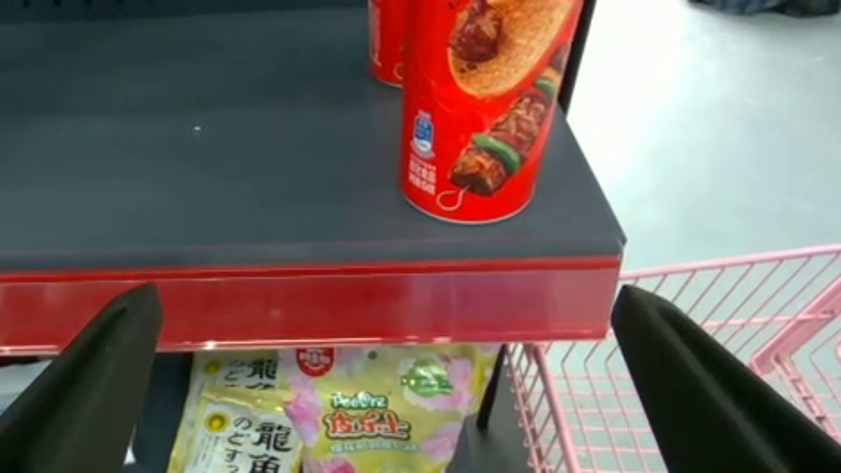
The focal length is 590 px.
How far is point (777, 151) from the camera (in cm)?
177.8
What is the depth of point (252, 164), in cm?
31.8
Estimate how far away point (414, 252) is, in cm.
26.8
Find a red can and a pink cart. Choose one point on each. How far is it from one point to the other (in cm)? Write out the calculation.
Red can: at (482, 99), depth ≈ 23.5 cm
Pink cart: at (831, 310), depth ≈ 60.6 cm
Offset across the image ≈ 46.4 cm
Depth offset = 60.6 − 23.5 = 37.1 cm
Total distance = √(offset across the image² + depth offset²) = √(46.4² + 37.1²) = 59.4 cm
